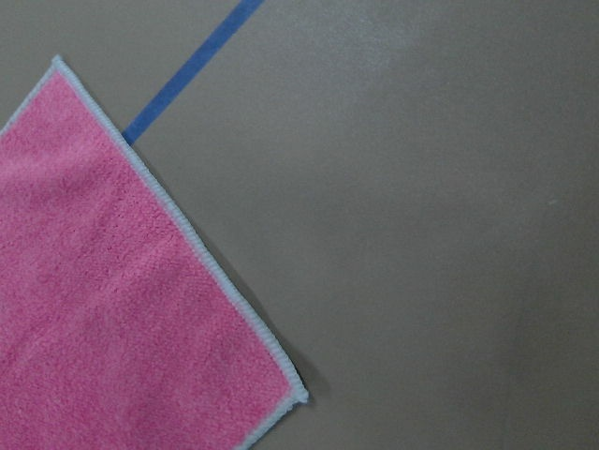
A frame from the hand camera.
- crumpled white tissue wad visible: No
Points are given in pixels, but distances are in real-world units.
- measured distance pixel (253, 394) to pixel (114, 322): 87 mm
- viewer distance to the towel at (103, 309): 234 mm
